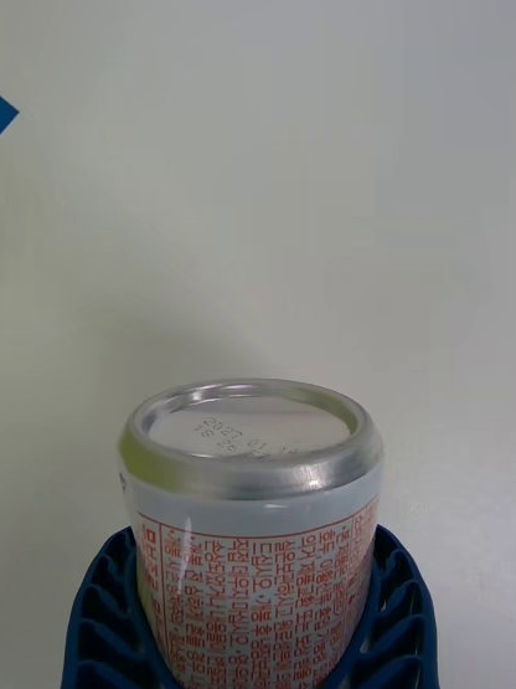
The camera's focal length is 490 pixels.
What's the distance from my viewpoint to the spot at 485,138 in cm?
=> Roughly 20.9 cm
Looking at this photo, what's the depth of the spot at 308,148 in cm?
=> Roughly 21.5 cm
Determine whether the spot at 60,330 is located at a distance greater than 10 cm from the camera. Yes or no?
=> Yes
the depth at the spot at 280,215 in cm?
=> Roughly 21.1 cm
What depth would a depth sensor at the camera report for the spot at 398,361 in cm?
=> Roughly 19.6 cm
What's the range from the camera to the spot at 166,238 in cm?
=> Roughly 21.3 cm
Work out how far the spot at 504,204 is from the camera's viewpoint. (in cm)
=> Roughly 20.4 cm
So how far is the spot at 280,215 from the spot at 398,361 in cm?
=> Roughly 7.9 cm
